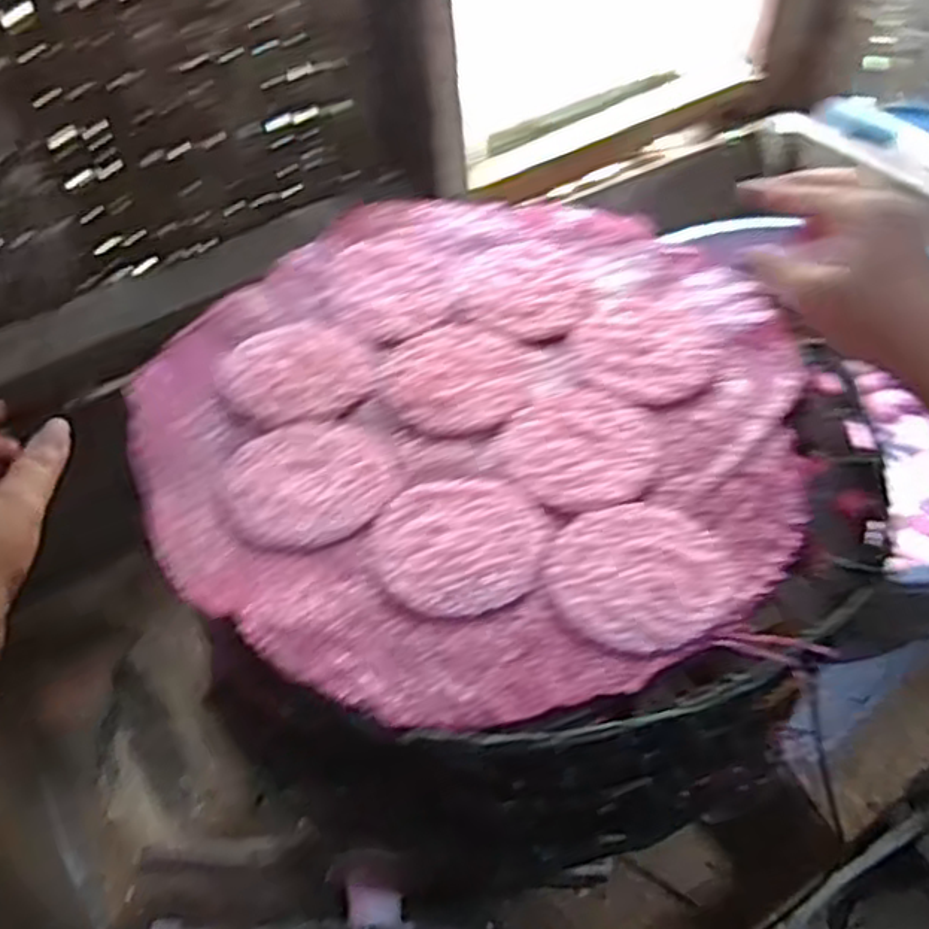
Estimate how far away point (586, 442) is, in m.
0.465
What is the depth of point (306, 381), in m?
0.496
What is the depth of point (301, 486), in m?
0.449
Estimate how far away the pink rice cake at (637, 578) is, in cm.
41.2
